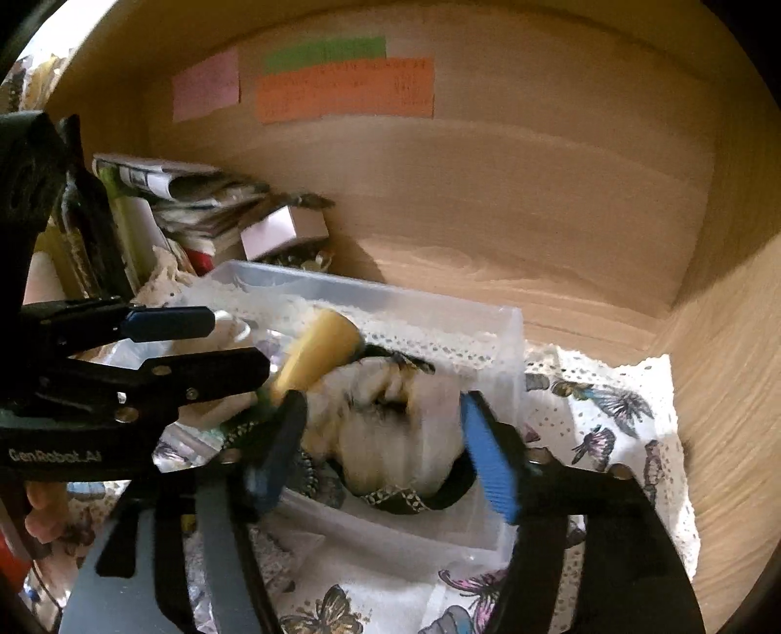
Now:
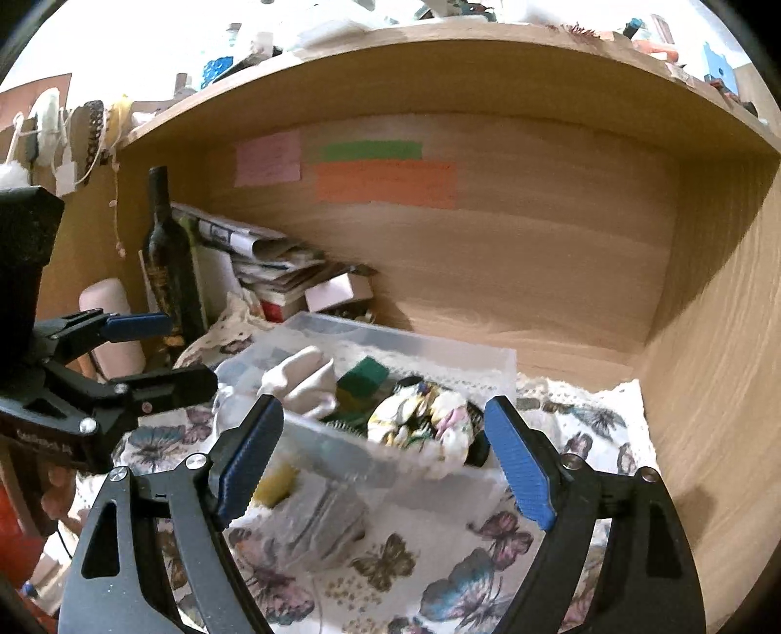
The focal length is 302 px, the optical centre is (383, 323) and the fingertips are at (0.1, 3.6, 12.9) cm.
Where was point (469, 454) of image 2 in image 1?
[454, 470]
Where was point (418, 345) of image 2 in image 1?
[386, 300]
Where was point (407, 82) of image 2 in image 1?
out of view
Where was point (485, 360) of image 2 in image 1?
[476, 320]
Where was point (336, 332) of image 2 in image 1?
[275, 284]
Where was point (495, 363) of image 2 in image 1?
[489, 324]
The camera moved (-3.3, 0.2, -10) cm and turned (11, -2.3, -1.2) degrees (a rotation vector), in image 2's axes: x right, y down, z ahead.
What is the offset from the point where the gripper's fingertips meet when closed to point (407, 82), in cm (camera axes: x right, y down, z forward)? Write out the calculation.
Match in image 1: out of view, so can't triangulate
Depth ≈ 20.7 cm
Right of the camera ≈ 2.2 cm
Down from the camera ≈ -21.7 cm
Offset = (right, down, depth) - fingertips = (2.2, -21.7, 20.7) - (0.1, 3.6, 12.9) = (2.1, -25.3, 7.8) cm
Between the fingers? no
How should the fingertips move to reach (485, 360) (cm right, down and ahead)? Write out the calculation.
Match in image 1: (476, 320)
Lens distortion: too large to triangulate
Depth ≈ 31.7 cm
Right of the camera ≈ 11.2 cm
Down from the camera ≈ 4.1 cm
Offset = (right, down, depth) - fingertips = (11.2, 4.1, 31.7) - (0.1, 3.6, 12.9) = (11.1, 0.5, 18.8) cm
Between the fingers? no
